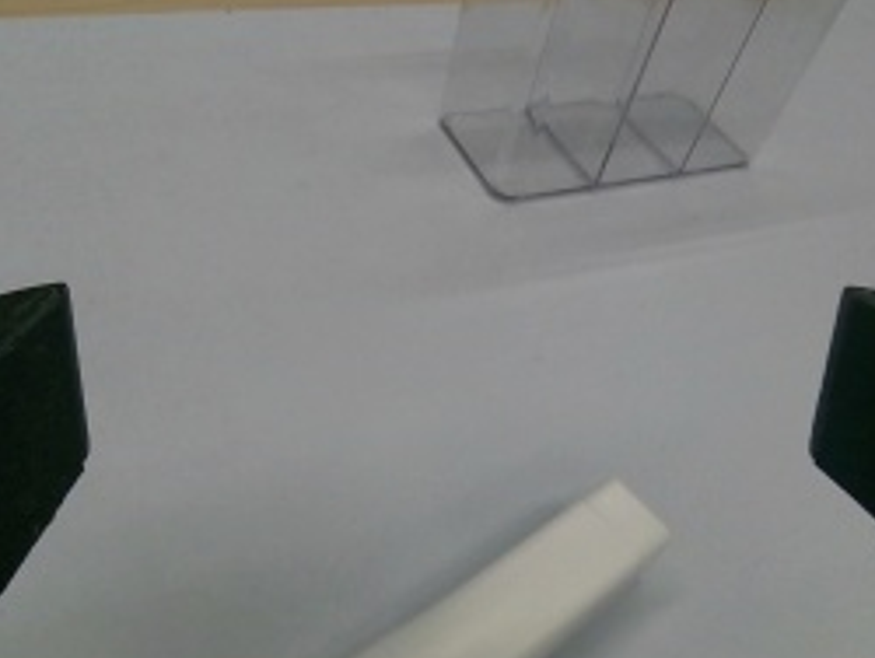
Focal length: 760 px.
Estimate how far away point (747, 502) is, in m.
0.204
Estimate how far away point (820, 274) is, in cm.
27.4
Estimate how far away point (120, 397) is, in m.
0.201
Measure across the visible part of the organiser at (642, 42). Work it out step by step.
True span ≈ 13.2 cm
Opposite edges: (456, 42), (820, 42)
Apparent span = 820 − 456 = 364 px
